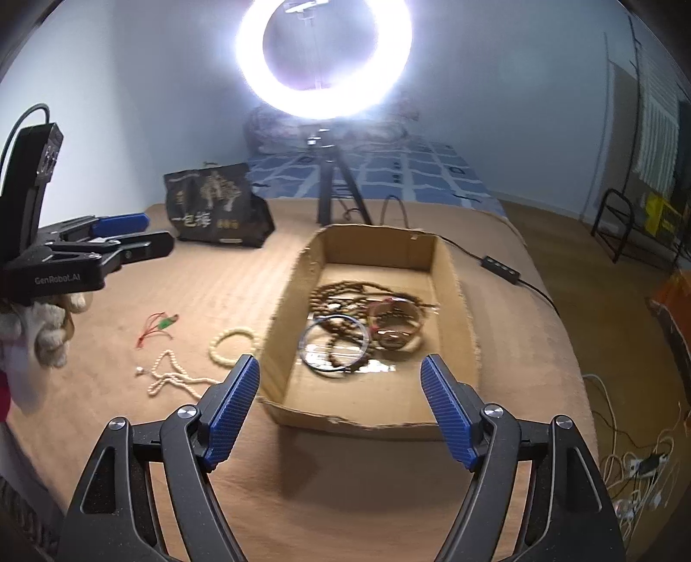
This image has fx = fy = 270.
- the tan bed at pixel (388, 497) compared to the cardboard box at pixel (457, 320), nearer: The tan bed.
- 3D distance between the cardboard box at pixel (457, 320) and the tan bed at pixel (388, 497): 18 cm.
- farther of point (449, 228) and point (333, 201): Point (333, 201).
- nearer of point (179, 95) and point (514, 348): Point (514, 348).
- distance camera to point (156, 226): 56 cm.
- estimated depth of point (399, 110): 89 cm.
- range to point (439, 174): 81 cm.
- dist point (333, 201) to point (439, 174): 46 cm.
